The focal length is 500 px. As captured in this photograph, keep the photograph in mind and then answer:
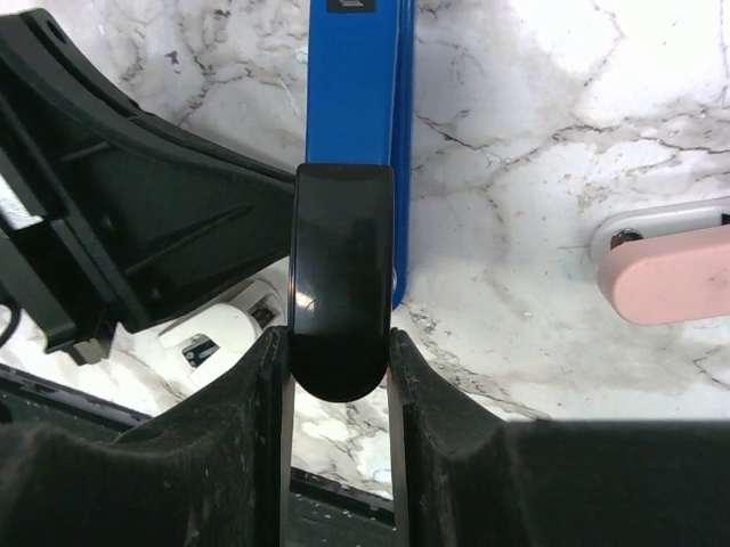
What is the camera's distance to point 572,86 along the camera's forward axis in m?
0.163

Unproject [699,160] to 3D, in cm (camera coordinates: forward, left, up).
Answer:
(15.9, -10.8, 3.6)

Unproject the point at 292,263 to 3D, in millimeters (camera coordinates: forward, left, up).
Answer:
(129, 19, 2)

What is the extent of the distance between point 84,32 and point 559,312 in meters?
0.238

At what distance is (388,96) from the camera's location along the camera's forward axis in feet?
0.434

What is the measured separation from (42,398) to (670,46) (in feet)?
1.307

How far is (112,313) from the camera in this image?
0.541 feet

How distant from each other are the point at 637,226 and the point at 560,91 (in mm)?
53

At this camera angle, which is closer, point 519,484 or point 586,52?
point 519,484

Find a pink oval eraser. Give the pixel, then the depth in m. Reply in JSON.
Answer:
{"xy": [722, 268], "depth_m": 0.135}

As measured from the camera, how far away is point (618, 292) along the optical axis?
0.142m

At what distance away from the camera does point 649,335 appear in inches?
7.29

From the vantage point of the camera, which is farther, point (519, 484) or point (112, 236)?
point (112, 236)

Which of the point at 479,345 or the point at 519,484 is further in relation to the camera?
the point at 479,345

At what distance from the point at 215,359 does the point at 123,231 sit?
0.298 feet

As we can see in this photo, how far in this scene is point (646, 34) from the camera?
5.96 inches

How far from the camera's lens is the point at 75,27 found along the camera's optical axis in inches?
8.63

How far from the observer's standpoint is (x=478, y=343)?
0.211 meters
